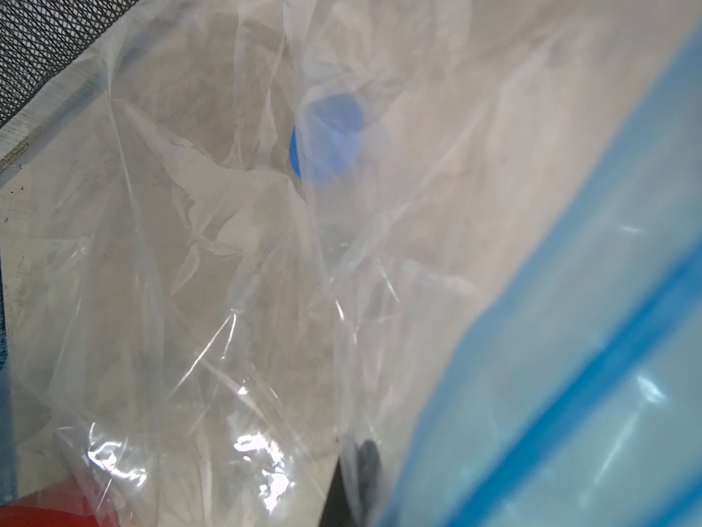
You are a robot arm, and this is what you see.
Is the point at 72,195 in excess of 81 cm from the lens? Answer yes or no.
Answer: No
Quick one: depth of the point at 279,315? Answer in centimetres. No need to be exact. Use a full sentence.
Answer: Seen from the camera, the point at 279,315 lies at a depth of 21 cm.
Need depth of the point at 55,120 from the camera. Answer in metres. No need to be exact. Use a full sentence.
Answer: Looking through the camera, the point at 55,120 is about 0.38 m away.
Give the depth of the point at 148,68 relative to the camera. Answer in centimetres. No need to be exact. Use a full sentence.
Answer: The camera is separated from the point at 148,68 by 31 cm.
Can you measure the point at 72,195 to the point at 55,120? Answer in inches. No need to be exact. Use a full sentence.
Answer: Taking depth into account, the point at 72,195 and the point at 55,120 are 4 in apart.
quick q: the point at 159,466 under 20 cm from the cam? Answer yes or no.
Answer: No
